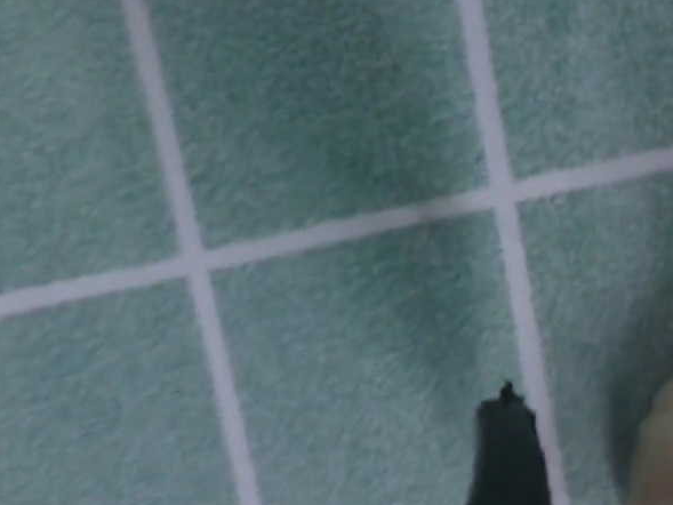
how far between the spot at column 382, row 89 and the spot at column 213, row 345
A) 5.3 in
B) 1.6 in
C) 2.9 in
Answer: B) 1.6 in
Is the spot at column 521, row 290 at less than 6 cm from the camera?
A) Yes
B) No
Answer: B) No
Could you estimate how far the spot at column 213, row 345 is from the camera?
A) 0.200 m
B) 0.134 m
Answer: B) 0.134 m
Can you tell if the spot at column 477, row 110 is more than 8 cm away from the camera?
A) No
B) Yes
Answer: B) Yes
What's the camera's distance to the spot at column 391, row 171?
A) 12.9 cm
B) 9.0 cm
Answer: A) 12.9 cm
